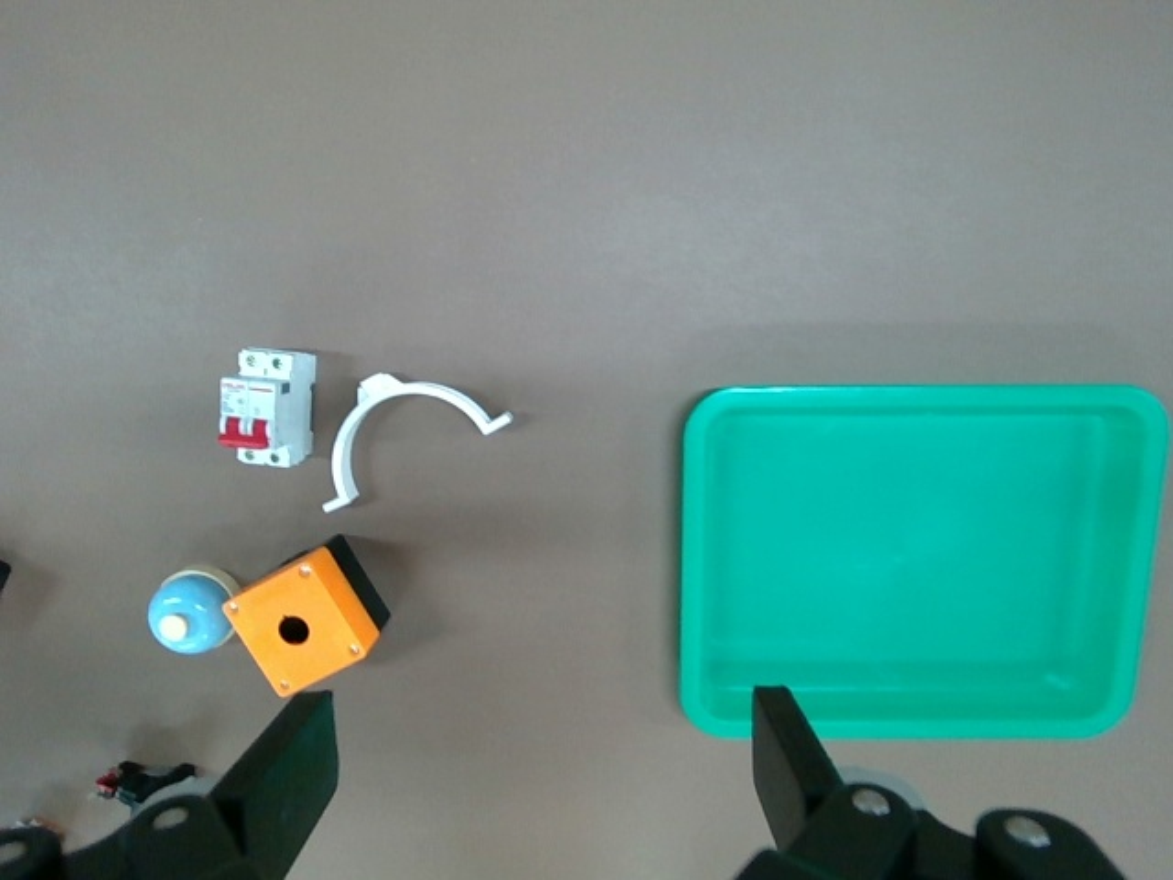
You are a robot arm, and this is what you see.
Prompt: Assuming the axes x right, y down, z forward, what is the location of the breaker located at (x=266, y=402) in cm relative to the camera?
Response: (-20.7, -2.6, 45.1)

